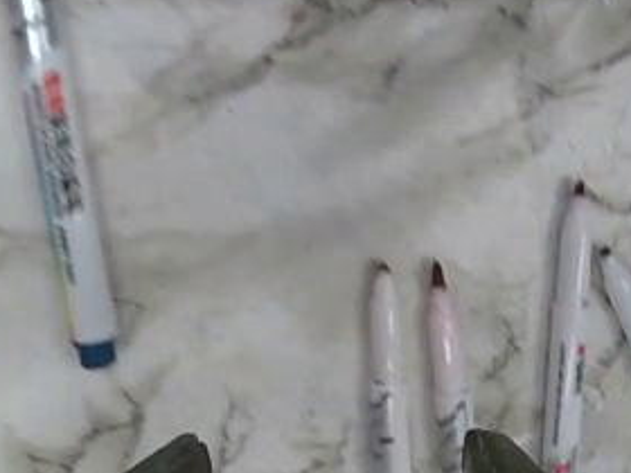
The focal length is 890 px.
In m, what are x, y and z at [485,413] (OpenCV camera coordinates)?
(0.048, 0.050, 0.245)

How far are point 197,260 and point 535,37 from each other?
0.10 m

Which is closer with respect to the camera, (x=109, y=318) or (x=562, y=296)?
(x=109, y=318)

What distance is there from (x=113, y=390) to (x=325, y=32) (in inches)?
3.98

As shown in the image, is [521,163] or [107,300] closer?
[107,300]

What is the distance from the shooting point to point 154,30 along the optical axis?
0.21 meters

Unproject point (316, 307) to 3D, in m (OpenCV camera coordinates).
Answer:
(0.001, 0.019, 0.228)

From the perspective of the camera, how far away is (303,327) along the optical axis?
228 millimetres

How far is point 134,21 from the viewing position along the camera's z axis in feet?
0.67

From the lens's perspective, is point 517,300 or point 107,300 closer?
point 107,300

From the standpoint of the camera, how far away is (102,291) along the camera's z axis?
0.680 ft

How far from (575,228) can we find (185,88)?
0.346 ft

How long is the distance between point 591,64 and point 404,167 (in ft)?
0.18

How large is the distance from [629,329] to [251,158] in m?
0.12

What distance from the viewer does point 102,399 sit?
0.22 meters

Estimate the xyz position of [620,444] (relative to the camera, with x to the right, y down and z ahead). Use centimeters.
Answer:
(9.3, 6.3, 25.8)

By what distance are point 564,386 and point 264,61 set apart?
11.7cm

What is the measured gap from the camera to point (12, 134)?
20.4 centimetres

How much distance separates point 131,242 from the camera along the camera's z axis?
215mm

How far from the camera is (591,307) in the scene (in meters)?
0.24

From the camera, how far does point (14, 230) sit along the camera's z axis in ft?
0.69
